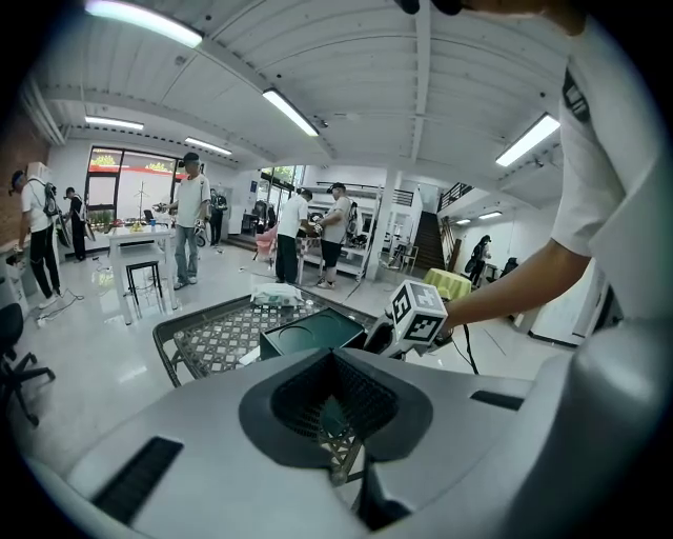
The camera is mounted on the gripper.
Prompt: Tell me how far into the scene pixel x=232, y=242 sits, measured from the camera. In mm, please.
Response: Approximately 4448 mm.

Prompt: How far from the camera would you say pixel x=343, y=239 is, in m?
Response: Approximately 2.256 m.

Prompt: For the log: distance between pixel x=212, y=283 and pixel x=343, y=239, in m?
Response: Approximately 2.022 m.

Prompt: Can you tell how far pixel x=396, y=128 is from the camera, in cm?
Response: Approximately 200.3 cm.

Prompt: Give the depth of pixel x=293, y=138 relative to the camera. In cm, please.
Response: Approximately 283.0 cm.

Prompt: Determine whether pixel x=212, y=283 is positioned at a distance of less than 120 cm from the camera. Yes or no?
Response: No.

